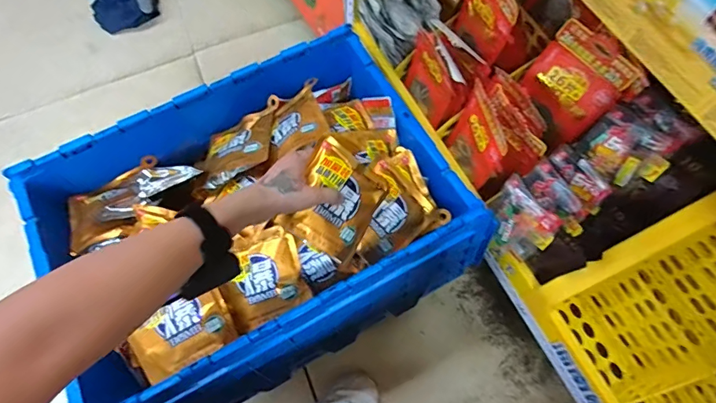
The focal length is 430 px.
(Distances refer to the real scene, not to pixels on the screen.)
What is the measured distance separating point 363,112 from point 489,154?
237 millimetres

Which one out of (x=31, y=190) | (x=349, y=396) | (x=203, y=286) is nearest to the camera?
(x=203, y=286)

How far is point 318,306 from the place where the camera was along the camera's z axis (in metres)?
0.563

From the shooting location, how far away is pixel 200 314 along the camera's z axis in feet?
1.943

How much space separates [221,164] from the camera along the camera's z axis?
682mm

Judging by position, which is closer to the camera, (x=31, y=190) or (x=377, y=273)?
(x=377, y=273)

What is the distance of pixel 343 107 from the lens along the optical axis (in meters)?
0.757

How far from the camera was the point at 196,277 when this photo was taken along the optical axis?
0.459 metres

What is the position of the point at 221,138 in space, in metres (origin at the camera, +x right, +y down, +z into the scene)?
(-0.240, -0.111, 0.758)

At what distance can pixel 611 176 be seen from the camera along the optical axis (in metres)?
0.604

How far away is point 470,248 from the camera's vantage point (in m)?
0.674

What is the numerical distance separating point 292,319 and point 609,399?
462 millimetres

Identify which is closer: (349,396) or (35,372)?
(35,372)

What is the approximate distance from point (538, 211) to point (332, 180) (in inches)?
10.74

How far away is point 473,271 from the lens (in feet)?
3.158

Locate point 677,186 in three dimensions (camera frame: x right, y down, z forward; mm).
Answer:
(409, -20, 553)

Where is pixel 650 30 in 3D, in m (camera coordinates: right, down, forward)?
(0.213, -0.124, 0.315)

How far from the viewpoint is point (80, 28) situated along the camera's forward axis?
1.272 meters

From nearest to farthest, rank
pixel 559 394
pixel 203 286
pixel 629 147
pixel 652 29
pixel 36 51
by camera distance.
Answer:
pixel 652 29 < pixel 203 286 < pixel 629 147 < pixel 559 394 < pixel 36 51

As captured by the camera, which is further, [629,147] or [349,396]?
[349,396]

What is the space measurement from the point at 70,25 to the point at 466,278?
133.0 centimetres

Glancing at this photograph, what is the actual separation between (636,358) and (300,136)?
0.624 m

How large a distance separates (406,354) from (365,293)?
13.41 inches
